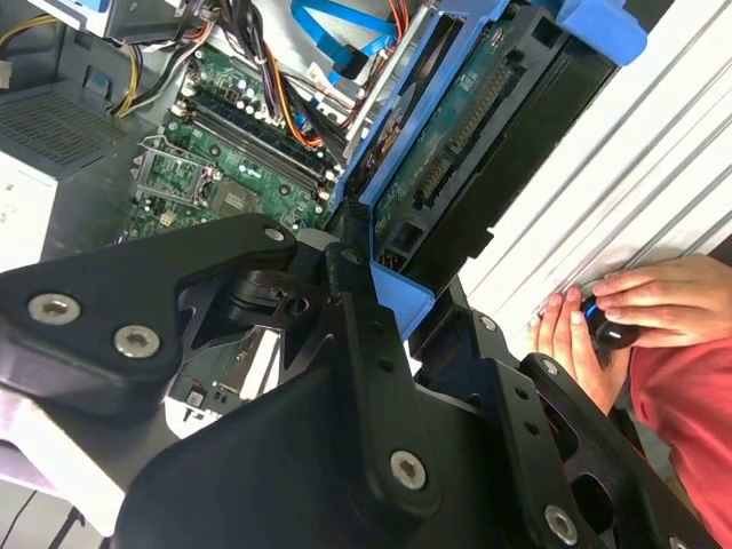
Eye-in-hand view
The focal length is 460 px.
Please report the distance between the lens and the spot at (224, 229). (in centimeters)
Close to 10 centimeters.

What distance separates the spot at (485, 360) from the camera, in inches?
Depth: 4 inches.

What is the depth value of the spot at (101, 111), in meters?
The spot at (101, 111) sits about 0.40 meters away.

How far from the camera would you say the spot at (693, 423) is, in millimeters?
Depth: 618 millimeters.

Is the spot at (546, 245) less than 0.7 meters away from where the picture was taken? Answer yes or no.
yes

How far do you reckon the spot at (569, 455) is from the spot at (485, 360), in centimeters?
The distance is about 3 centimeters.

